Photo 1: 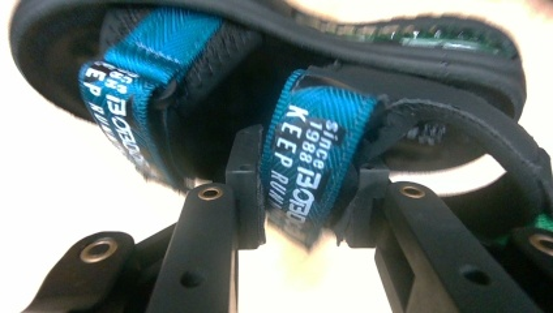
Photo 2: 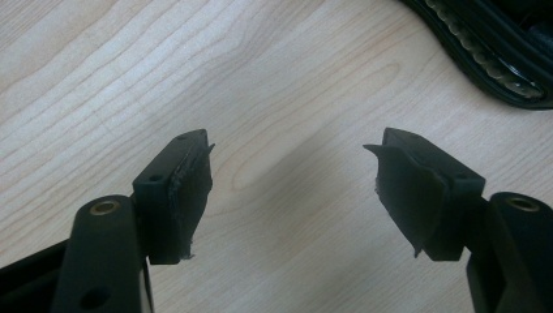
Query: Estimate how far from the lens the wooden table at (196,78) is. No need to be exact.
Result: Roughly 145mm from the viewpoint.
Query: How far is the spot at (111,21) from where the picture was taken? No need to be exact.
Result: Maybe 145mm.
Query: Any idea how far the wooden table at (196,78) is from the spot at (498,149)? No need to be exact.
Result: ~159mm
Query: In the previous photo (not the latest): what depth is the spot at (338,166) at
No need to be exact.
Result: Around 78mm.
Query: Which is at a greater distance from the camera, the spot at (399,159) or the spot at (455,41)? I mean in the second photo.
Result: The spot at (455,41) is further away.
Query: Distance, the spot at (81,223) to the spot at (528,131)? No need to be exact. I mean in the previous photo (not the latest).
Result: I get 267mm.
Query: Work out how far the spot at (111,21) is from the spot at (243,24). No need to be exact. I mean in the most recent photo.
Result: Roughly 68mm in a straight line.
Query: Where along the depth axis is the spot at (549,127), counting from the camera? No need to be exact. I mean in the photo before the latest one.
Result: 166mm, roughly.
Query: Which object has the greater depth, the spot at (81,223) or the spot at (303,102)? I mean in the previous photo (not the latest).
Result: the spot at (81,223)
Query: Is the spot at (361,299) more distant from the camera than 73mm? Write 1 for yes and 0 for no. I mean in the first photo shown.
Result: 1
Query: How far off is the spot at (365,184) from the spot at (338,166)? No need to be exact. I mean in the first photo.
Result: It's about 10mm.
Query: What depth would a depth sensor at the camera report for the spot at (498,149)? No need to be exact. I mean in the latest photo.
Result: That's 144mm.
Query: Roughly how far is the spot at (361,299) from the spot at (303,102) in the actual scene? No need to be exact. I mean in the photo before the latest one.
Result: roughly 134mm
